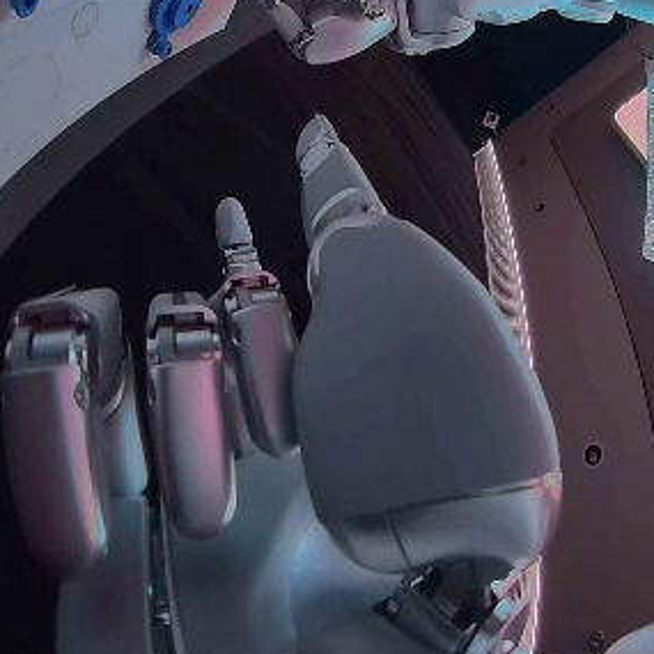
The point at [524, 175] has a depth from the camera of 203 cm.
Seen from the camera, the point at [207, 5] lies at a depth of 25 cm.
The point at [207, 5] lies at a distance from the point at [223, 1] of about 3 cm.
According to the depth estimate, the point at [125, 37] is 18 cm from the camera.
